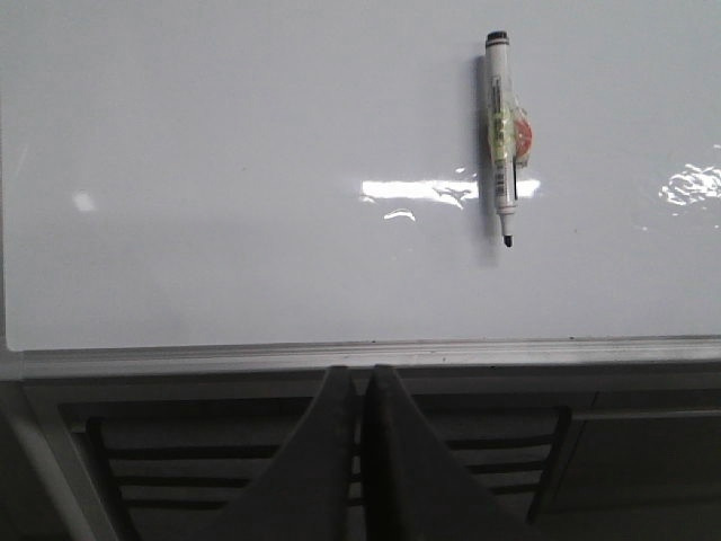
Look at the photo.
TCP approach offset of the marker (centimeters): 26.1
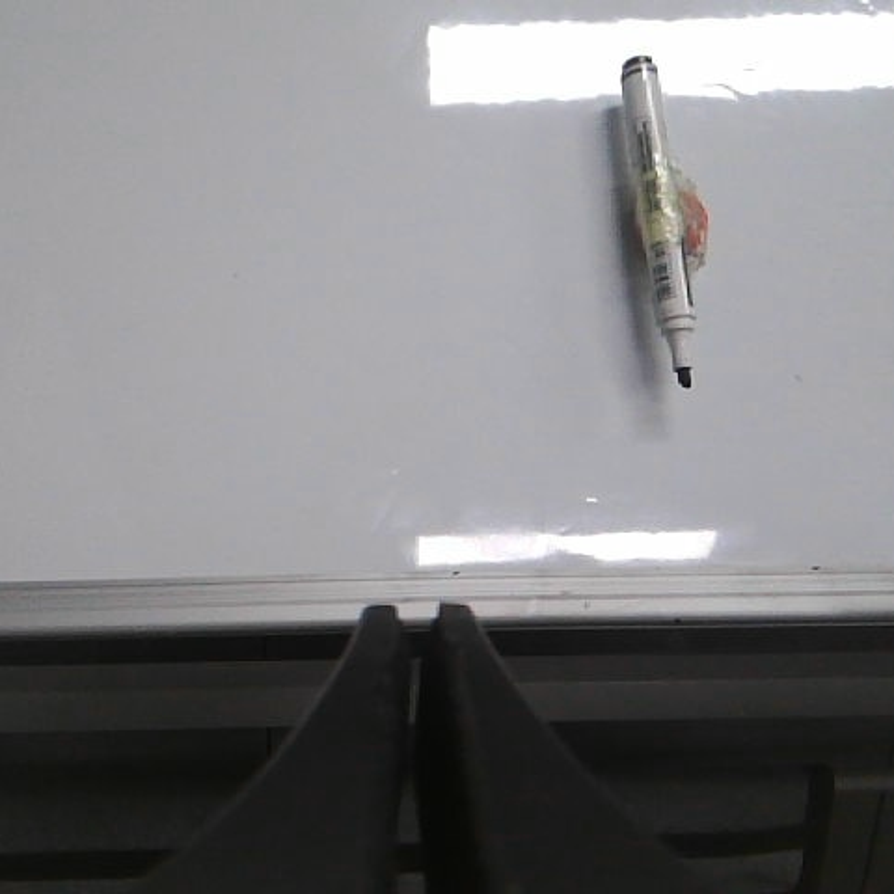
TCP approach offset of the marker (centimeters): 26.2
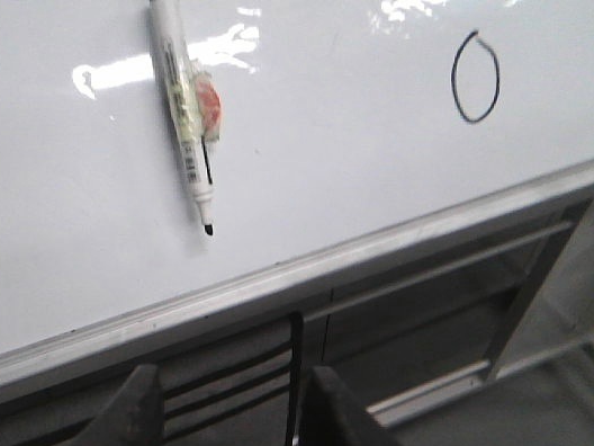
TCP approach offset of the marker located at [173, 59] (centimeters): 21.7
